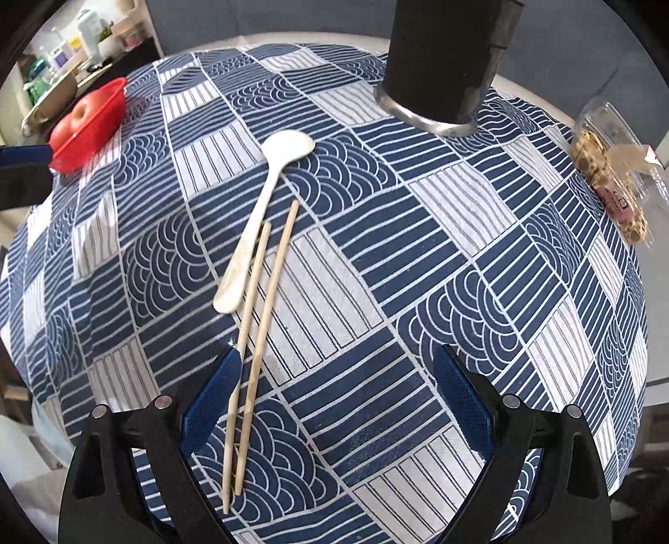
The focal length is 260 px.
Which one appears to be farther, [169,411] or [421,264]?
[421,264]

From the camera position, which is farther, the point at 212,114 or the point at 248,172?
the point at 212,114

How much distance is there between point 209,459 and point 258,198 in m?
0.18

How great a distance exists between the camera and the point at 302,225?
0.16 m

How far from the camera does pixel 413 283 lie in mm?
153

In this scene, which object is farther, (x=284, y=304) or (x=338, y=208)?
(x=338, y=208)

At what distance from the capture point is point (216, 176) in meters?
0.18

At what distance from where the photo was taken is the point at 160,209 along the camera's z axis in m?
0.17

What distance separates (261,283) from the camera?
0.15 metres

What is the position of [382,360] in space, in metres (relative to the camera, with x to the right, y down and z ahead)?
(0.027, 0.046, 0.137)

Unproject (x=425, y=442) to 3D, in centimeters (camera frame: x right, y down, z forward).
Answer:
(5.3, 9.5, 12.0)

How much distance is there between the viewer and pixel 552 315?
0.480 feet

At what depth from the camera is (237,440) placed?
0.12m

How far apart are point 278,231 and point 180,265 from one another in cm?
7.2

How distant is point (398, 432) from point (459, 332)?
0.230 ft

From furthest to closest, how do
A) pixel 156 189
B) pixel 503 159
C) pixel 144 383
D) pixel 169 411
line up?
pixel 503 159
pixel 156 189
pixel 144 383
pixel 169 411

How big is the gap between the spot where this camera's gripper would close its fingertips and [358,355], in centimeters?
1.7

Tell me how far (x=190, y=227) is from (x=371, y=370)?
6.12 inches

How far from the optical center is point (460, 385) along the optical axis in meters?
0.08

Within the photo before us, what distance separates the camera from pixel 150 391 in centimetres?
12.4

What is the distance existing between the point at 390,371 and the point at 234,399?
8.9cm

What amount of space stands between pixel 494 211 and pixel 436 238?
6.7 cm

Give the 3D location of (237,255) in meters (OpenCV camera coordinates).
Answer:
(-0.060, -0.014, 0.153)

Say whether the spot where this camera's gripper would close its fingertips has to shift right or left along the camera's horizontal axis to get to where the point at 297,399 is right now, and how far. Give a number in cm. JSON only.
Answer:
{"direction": "left", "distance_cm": 2.1}

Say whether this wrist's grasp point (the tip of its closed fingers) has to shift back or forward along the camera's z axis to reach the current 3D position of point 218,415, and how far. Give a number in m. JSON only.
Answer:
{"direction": "back", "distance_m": 0.048}

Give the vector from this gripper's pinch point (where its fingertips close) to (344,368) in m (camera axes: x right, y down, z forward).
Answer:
(0.005, 0.013, 0.006)

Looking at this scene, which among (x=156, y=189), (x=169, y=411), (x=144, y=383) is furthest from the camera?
(x=156, y=189)
